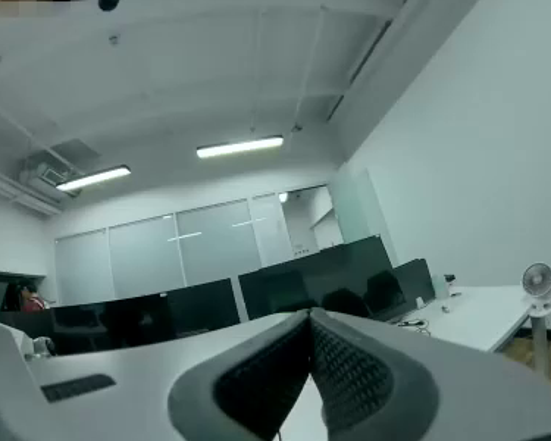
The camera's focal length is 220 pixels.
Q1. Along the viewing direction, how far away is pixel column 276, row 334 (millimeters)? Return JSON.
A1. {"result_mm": 91}

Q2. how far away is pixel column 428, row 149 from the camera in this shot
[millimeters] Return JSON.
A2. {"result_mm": 1703}

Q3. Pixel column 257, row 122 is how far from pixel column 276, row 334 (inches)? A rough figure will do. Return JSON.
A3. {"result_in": 156}

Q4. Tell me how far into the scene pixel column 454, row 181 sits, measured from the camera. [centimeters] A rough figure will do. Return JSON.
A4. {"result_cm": 148}

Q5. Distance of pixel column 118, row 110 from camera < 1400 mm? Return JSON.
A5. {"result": false}

